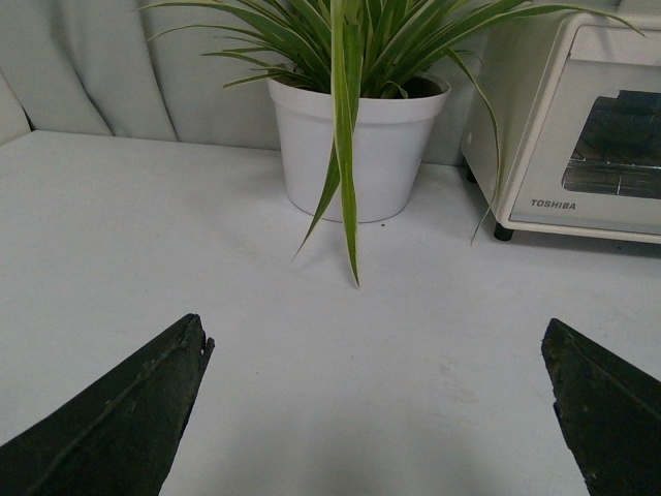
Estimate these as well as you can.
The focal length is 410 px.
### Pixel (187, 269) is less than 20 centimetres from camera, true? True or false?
False

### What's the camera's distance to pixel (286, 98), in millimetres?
364 millimetres

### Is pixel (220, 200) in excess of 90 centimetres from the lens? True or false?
False

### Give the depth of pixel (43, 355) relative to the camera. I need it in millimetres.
264 millimetres

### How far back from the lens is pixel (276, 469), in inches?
8.3 inches

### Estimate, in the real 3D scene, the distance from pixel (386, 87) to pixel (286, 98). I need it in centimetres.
9.7 centimetres

